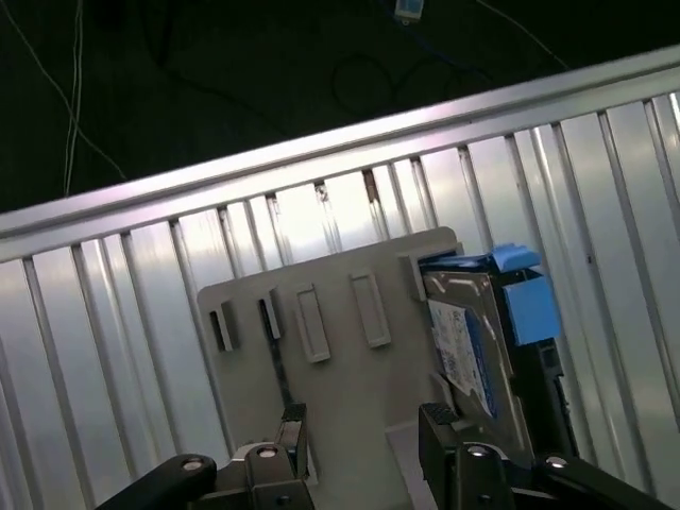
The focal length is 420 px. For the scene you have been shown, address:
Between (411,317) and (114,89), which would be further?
(114,89)

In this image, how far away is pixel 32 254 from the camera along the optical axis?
1.072 ft

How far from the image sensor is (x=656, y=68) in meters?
0.336

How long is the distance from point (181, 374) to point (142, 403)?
0.038m

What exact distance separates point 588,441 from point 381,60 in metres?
1.077

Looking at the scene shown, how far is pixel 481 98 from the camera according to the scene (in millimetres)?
336

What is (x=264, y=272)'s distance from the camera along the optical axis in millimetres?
324

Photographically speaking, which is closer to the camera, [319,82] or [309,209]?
[309,209]

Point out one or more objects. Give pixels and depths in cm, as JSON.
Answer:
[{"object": "raised edge rail", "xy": [320, 149], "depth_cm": 33.2}]

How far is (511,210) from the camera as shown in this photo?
1.106 ft

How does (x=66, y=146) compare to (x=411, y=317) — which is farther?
(x=66, y=146)

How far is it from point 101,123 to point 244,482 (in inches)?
50.56

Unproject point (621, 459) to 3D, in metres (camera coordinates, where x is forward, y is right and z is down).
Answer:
(0.333, 0.226, 0.159)

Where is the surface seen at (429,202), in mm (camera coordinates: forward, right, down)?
(337, 74, -46)

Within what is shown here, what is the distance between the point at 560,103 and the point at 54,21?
1.356 meters

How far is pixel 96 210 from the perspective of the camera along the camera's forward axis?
13.10 inches

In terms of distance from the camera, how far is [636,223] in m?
0.338

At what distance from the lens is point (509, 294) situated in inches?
6.87
